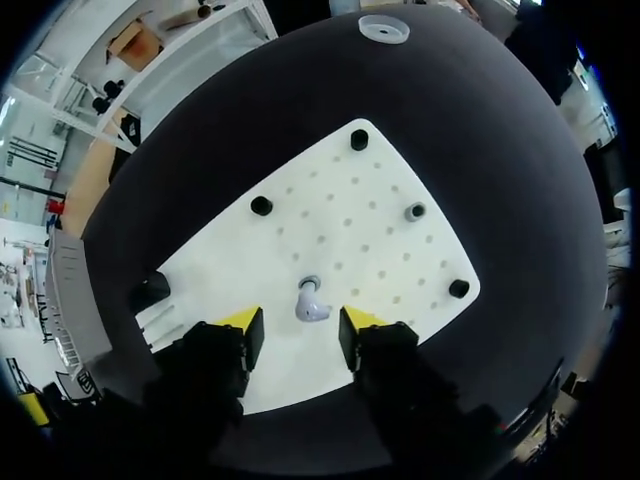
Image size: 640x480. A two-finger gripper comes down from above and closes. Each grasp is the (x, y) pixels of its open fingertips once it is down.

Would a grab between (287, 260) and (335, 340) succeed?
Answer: Yes

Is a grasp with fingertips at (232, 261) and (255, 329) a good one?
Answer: No

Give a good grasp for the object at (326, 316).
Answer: [[286, 307], [343, 285]]

